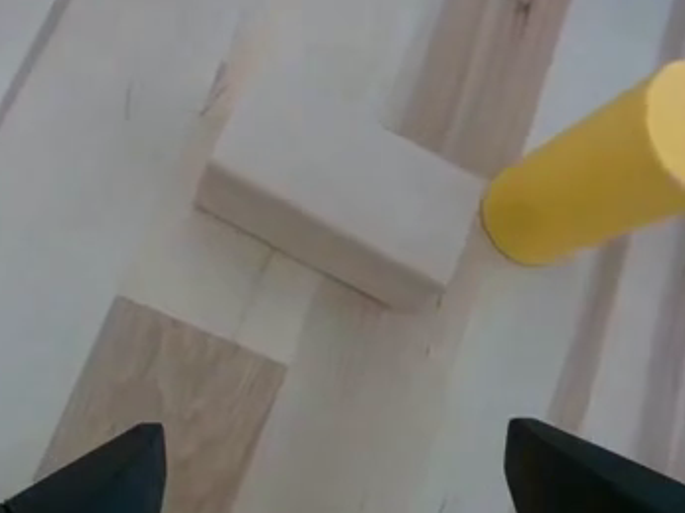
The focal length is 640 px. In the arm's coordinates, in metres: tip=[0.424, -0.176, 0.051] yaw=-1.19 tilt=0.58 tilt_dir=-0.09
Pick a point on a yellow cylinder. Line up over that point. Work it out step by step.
Yellow cylinder: pixel (662, 152)
Where the gripper would land: (259, 449)
Error right in the picture ≈ 0.067 m
Error up in the picture ≈ 0.058 m
Picture right, in the arm's axes = (cos(yaw), sin(yaw)) = (cos(-1.19), sin(-1.19)) = (0.372, -0.928)
Picture up, in the arm's axes = (-sin(yaw), cos(yaw)) = (0.928, 0.372)
Move = error right * picture right + error up * picture up = 0.067 * (0.372, -0.928) + 0.058 * (0.928, 0.372) = (0.079, -0.041) m
Goal = tip + move = (0.424, -0.176) + (0.079, -0.041) = (0.503, -0.217) m
Length of the move = sqrt(0.079^2 + (-0.041)^2) = 0.089 m
Lined up already (within 0.02 m)? 0.089 >= 0.02, so no
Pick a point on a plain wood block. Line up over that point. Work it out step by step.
Plain wood block: pixel (316, 182)
Where the gripper would land: (259, 449)
Error right in the picture ≈ 0.006 m
Error up in the picture ≈ 0.059 m
Picture right, in the arm's axes = (cos(yaw), sin(yaw)) = (cos(-1.19), sin(-1.19)) = (0.372, -0.928)
Picture up, in the arm's axes = (-sin(yaw), cos(yaw)) = (0.928, 0.372)
Move = error right * picture right + error up * picture up = 0.006 * (0.372, -0.928) + 0.059 * (0.928, 0.372) = (0.057, 0.016) m
Goal = tip + move = (0.424, -0.176) + (0.057, 0.016) = (0.481, -0.160) m
Length of the move = sqrt(0.057^2 + 0.016^2) = 0.059 m
Lined up already (within 0.02 m)? 0.059 >= 0.02, so no
